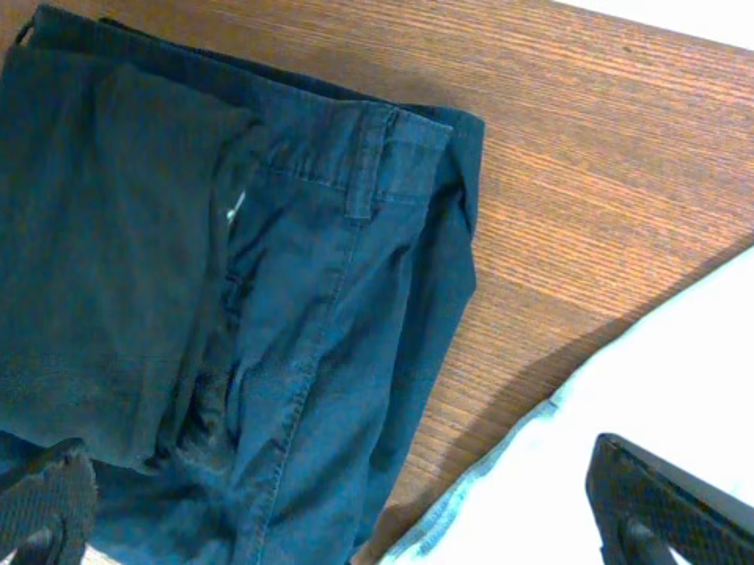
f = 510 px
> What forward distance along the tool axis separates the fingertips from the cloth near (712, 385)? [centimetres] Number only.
12.2
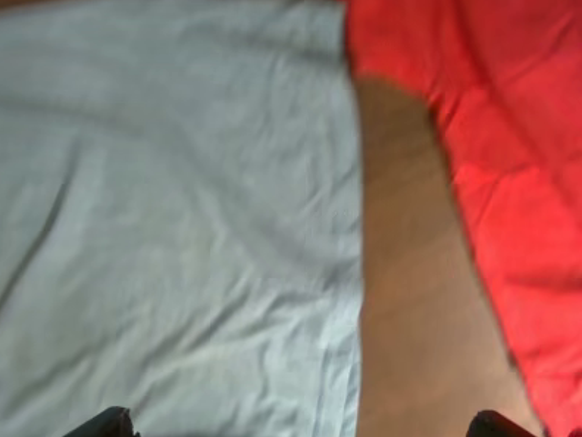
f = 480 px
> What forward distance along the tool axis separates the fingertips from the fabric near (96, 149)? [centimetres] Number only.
30.1
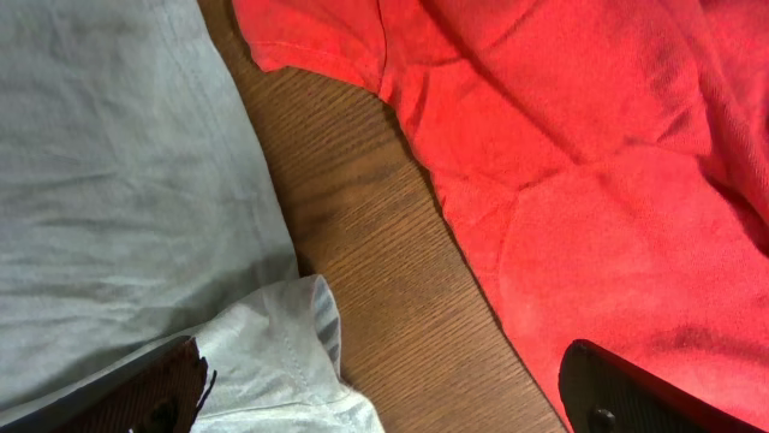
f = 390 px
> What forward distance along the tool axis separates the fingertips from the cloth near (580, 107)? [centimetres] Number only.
10.6
